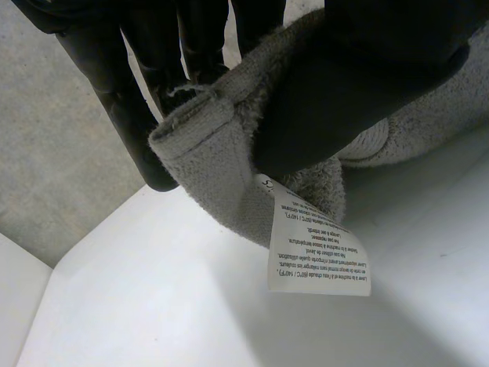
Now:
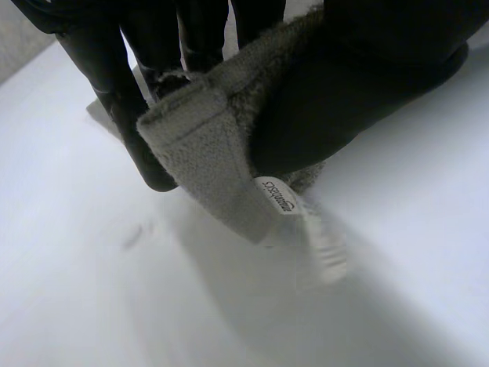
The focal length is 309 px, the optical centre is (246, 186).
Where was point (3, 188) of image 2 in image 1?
[103, 325]
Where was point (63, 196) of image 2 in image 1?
[157, 355]
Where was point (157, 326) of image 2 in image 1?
out of view
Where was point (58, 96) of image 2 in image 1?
[165, 221]
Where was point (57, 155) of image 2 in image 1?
[157, 294]
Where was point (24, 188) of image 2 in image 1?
[121, 331]
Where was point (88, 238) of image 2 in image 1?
out of view
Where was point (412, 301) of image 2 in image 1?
out of view
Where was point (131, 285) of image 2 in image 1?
out of view
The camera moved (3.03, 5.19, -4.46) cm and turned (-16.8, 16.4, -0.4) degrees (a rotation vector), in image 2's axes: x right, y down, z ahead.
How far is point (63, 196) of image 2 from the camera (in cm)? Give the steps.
Match in image 1: (157, 355)
Lens distortion: small
Corrected for the turn = (157, 355) rotated by (16.8, -16.4, 0.4) degrees = (65, 263)
Shift in y = 263 - 196 = 67 px
Pixels from centre = 263 - 186 = 77 px
Depth = (focal length · move down - pixels from centre · move ahead) / shift = (309 · 5.19 - 77 · (-4.46)) / 67 = (1603.71 - (-343.42)) / 67 = 1947.13 / 67 = 29.1 cm
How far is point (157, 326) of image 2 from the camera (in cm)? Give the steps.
Match in image 1: out of view, so can't triangulate
Estimated depth ≈ 17.6 cm
